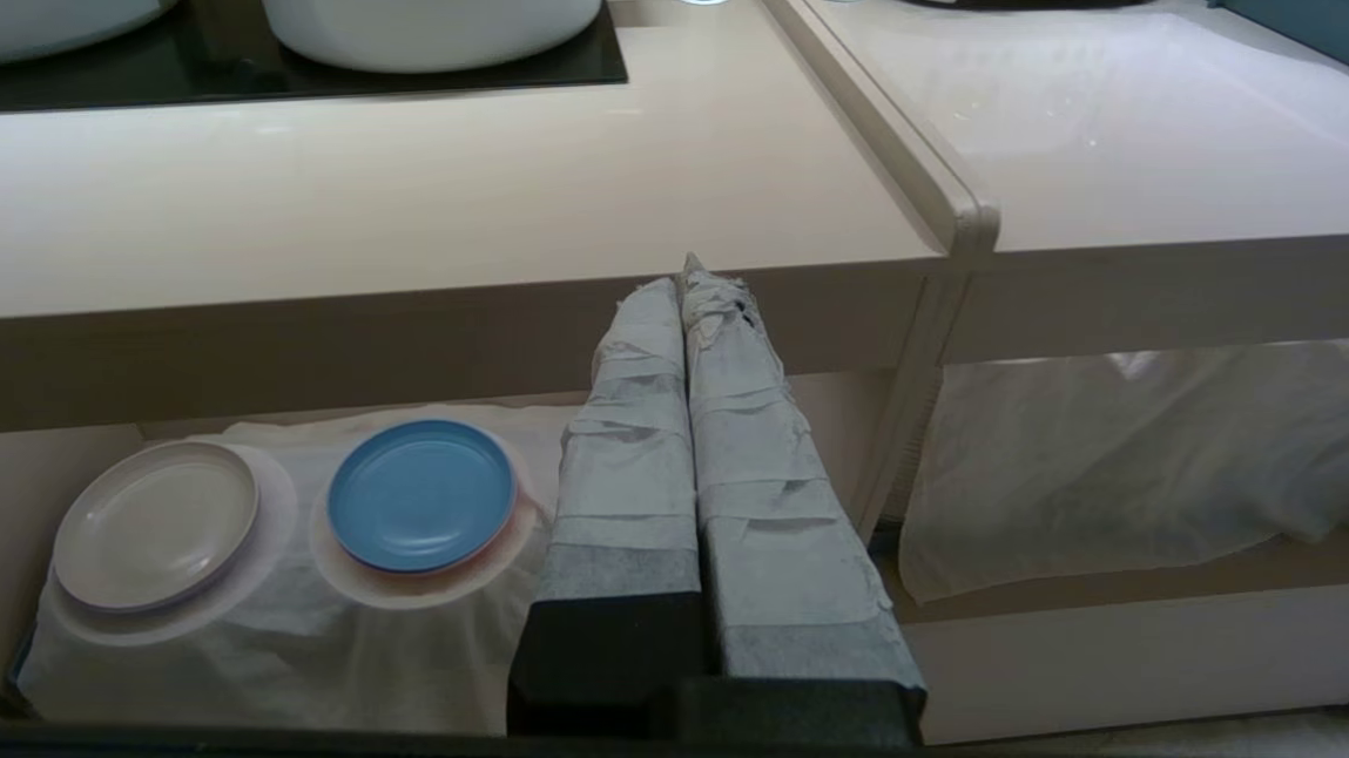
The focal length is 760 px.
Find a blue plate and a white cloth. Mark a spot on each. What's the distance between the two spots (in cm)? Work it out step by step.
Blue plate: pixel (424, 480), depth ~ 80.5 cm
White cloth: pixel (1124, 460), depth ~ 76.8 cm
Gap across the image ~ 73.0 cm
Depth gap = 80.5 - 76.8 = 3.7 cm
Distance = sqrt(gap across the image**2 + depth gap**2) = sqrt(73.0**2 + 3.7**2) = 73.1 cm
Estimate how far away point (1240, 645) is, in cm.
87.7
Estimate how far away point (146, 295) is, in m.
0.414
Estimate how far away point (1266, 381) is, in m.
0.713
